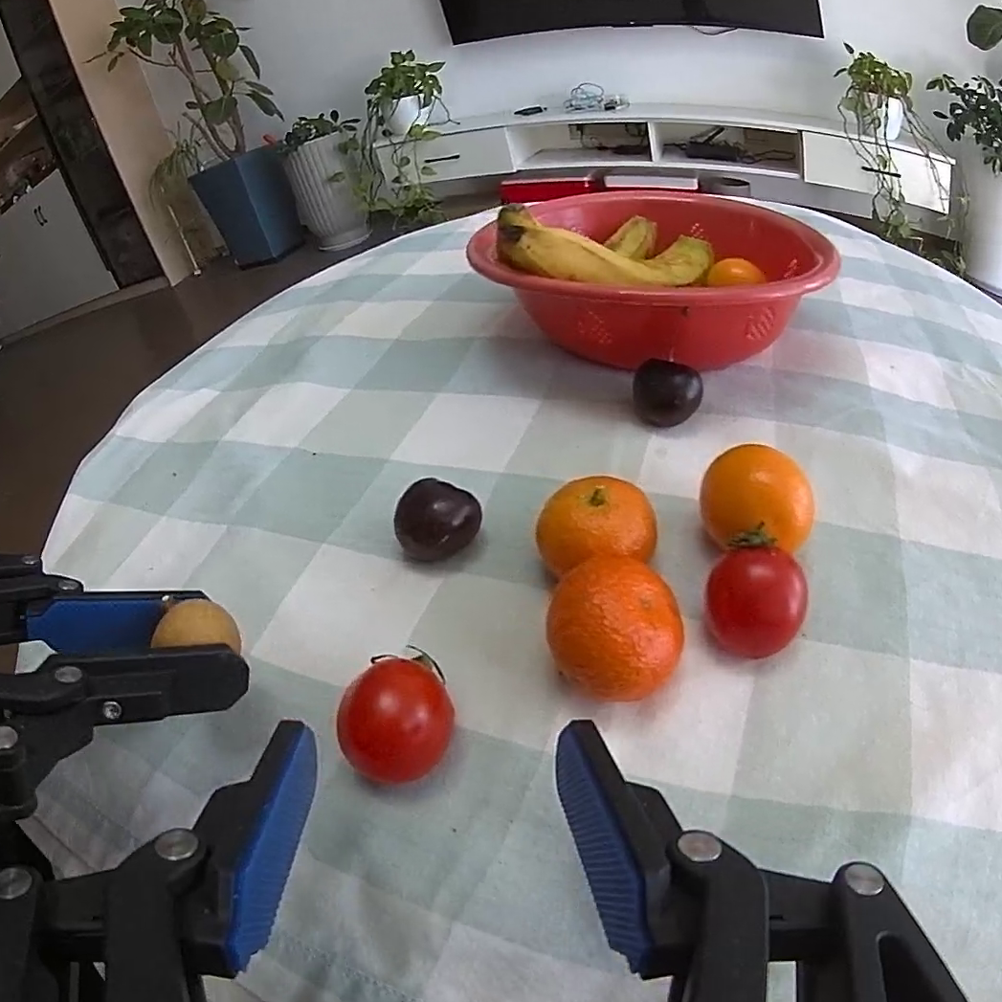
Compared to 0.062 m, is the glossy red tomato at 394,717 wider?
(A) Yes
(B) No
(B)
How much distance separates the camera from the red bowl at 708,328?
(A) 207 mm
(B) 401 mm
(A)
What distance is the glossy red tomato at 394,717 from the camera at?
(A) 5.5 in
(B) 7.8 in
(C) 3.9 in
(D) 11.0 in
(A)
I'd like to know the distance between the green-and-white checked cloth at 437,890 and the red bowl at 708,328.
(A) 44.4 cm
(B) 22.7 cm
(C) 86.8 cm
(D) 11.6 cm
(B)
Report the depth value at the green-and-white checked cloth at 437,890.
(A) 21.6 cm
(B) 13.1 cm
(B)
